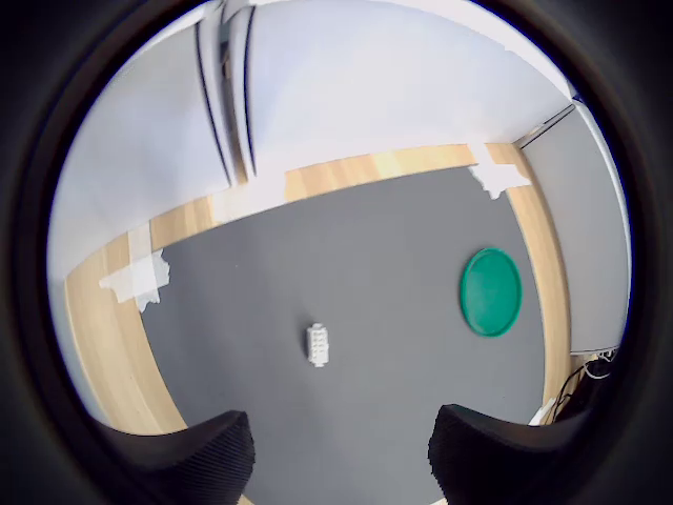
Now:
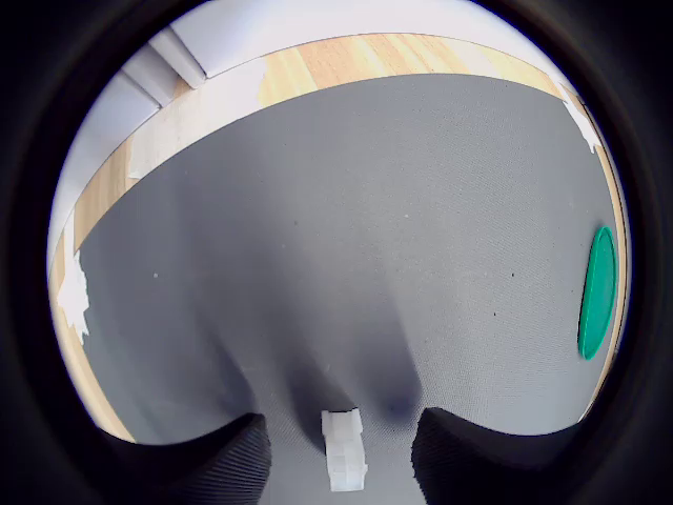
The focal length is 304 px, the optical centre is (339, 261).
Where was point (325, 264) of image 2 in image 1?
[308, 266]
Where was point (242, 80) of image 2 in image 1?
[274, 184]
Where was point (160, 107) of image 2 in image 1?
[230, 186]
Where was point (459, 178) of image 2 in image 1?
[362, 235]
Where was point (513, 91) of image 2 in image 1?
[410, 180]
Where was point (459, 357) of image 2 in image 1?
[364, 308]
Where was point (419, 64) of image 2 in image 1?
[353, 178]
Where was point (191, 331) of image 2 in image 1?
[250, 292]
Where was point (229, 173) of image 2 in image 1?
[272, 229]
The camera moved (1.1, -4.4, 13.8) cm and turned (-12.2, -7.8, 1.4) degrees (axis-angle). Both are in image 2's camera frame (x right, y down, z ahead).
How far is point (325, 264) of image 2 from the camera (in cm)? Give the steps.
Match in image 1: (308, 266)
Lens distortion: small
Corrected for the turn = (308, 266) rotated by (12.2, 7.8, -1.4) degrees = (349, 201)
Disparity in y = 201 - 264 = -63 px
Pixels from centre = 201 - 261 = -60 px
Depth = (focal length · move down - pixels from centre · move ahead) / disparity = (304 · (-4.4) - (-60) · 13.8) / (-63) = (-1337.6 - (-828)) / (-63) = -509.6 / (-63) = 8.1 cm
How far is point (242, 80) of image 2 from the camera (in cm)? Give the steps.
Match in image 1: (274, 184)
Lens distortion: too large to triangulate
Estimated depth ≈ 7.7 cm
